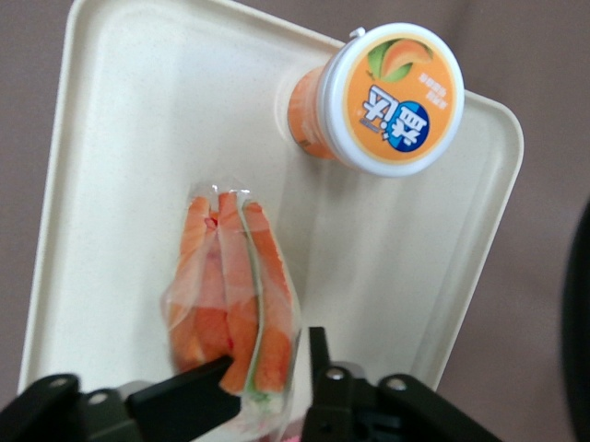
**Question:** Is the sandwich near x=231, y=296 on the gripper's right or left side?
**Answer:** left

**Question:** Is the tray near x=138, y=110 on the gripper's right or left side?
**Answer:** left

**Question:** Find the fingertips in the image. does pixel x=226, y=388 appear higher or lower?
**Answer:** lower

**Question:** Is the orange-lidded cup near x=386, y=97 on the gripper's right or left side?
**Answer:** right

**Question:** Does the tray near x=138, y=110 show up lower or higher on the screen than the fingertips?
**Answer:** higher

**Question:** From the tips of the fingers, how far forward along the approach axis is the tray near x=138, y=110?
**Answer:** 4.0 cm

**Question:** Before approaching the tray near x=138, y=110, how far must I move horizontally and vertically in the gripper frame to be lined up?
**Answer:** left 7.3 cm / up 10.6 cm

